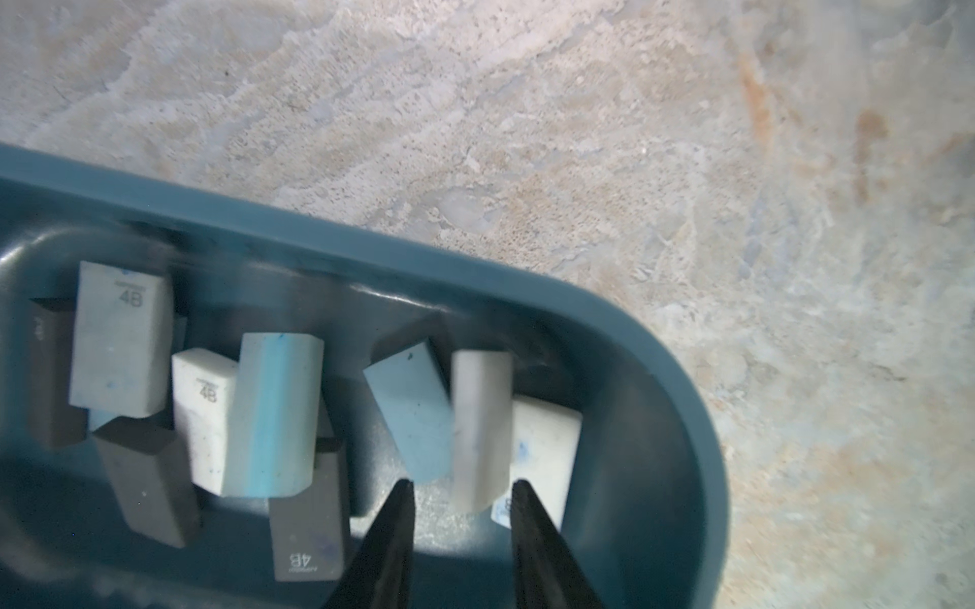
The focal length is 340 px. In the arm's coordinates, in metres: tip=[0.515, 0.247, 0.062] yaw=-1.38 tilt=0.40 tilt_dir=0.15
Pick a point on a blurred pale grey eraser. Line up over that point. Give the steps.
Blurred pale grey eraser: pixel (480, 423)
Going straight down, the gripper lands at: (467, 482)
Error right in the image ≈ 0.004 m
Error up in the image ≈ 0.016 m
Image right, in the arm's axes = (cos(yaw), sin(yaw)) = (cos(-1.38), sin(-1.38)) = (0.190, -0.982)
Image up, in the arm's axes = (-sin(yaw), cos(yaw)) = (0.982, 0.190)
Move = error right * image right + error up * image up = 0.004 * (0.190, -0.982) + 0.016 * (0.982, 0.190) = (0.016, -0.001) m
Goal = tip + move = (0.515, 0.247) + (0.016, -0.001) = (0.531, 0.246) m
Distance to move = sqrt(0.016^2 + (-0.001)^2) = 0.016 m
Lined up before the move (within 0.02 m)? 0.016 < 0.02, so yes
